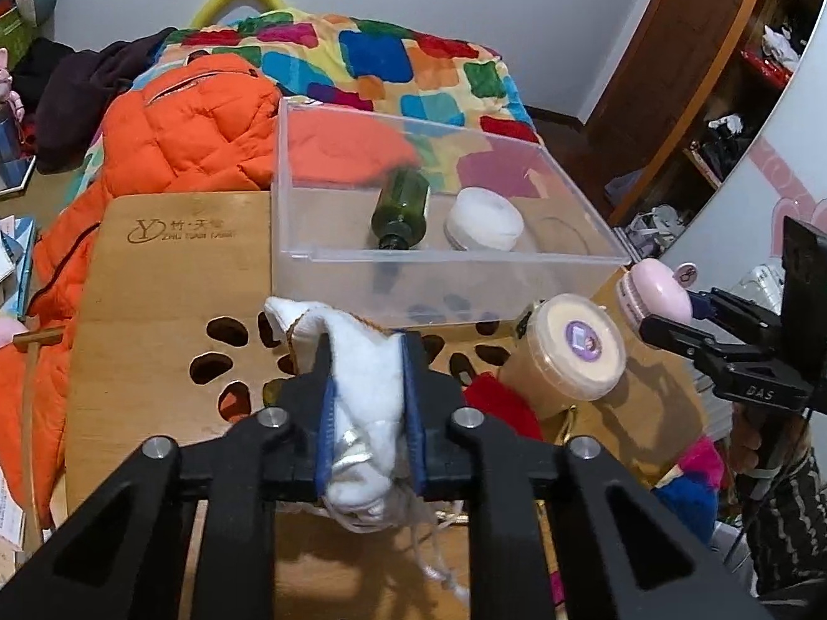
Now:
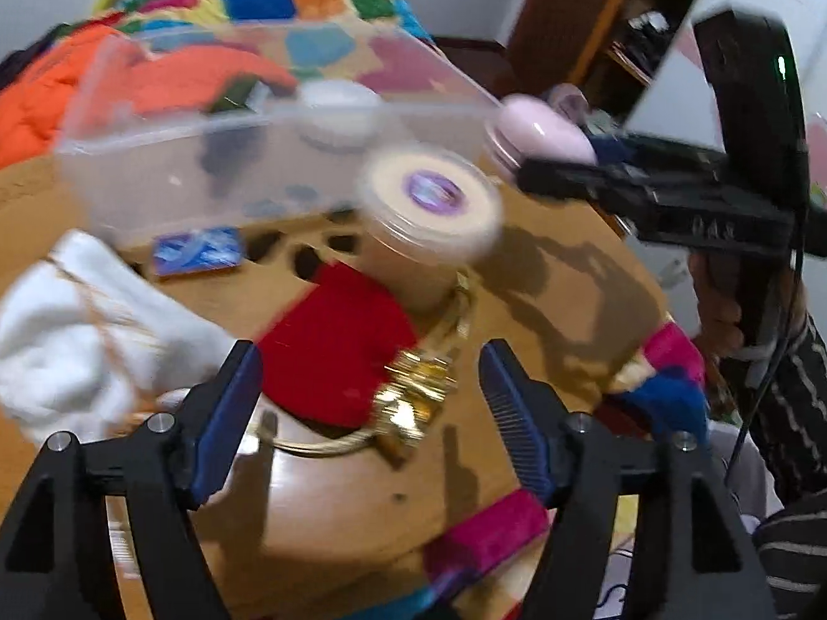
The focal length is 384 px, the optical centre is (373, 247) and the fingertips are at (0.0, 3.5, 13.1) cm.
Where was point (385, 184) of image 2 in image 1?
[554, 331]
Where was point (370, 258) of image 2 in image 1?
[517, 376]
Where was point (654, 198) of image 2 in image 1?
[730, 367]
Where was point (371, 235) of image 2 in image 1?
[533, 363]
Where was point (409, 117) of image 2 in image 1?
[562, 262]
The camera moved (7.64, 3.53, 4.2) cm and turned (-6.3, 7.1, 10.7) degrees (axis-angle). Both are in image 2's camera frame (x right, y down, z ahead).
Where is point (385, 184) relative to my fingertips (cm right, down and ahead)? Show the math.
Same point in image 1: (554, 331)
Lens distortion: too large to triangulate
Depth by eye: about 16.7 cm
Right of the camera = (x - centre x) * depth / focal length = (385 - 373) * 16.7 / 384 = 0.5 cm
Down from the camera = (y - centre y) * depth / focal length = (184 - 247) * 16.7 / 384 = -2.7 cm
From the fingertips = (right, down, depth) - fingertips = (0.5, -2.7, 16.7) - (0.0, 3.5, 13.1) = (0.5, -6.2, 3.6) cm
Between the fingers? no
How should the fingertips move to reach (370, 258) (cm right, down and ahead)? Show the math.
Same point in image 1: (517, 376)
Lens distortion: too large to triangulate
Depth by eye: about 17.4 cm
Right of the camera = (x - centre x) * depth / focal length = (370 - 373) * 17.4 / 384 = -0.1 cm
Down from the camera = (y - centre y) * depth / focal length = (258 - 247) * 17.4 / 384 = 0.5 cm
From the fingertips = (right, down, depth) - fingertips = (-0.1, 0.5, 17.4) - (0.0, 3.5, 13.1) = (-0.1, -3.0, 4.3) cm
Between the fingers? no
